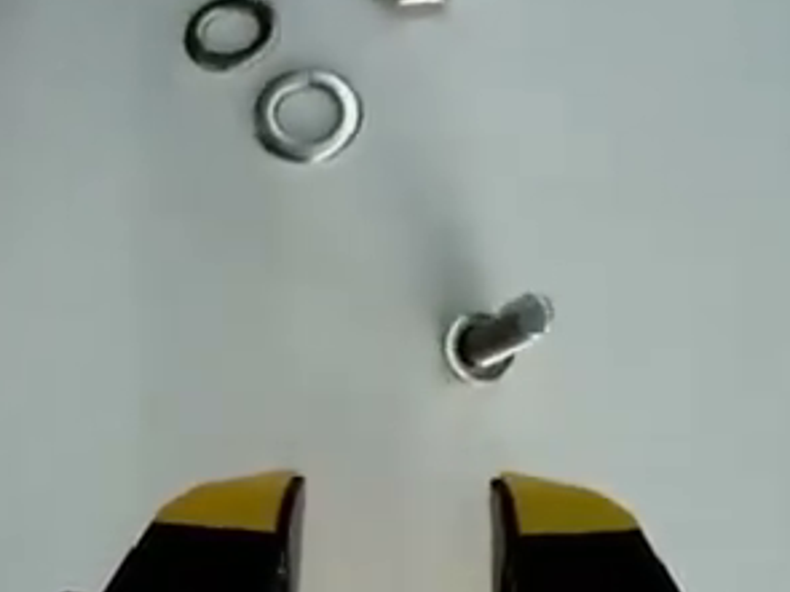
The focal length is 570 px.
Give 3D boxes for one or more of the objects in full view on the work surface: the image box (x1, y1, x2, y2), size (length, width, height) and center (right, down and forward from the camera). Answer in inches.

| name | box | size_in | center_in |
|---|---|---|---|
| silver metal bolt | [445, 295, 554, 383] | [0.7, 0.5, 2.3] | [0.9, 0.4, 5.4] |

